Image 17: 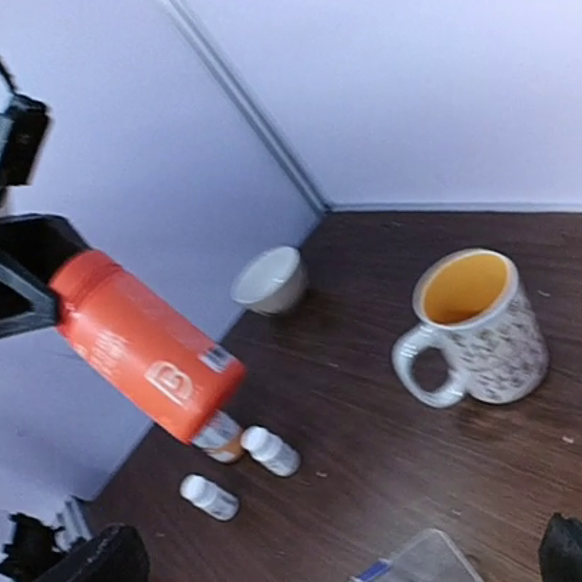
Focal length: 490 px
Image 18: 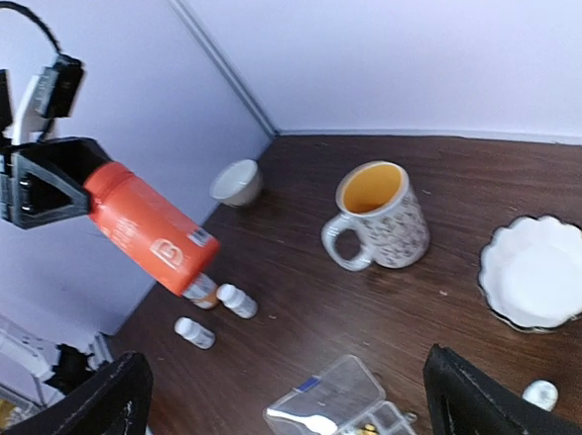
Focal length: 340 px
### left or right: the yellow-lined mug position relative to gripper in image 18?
right

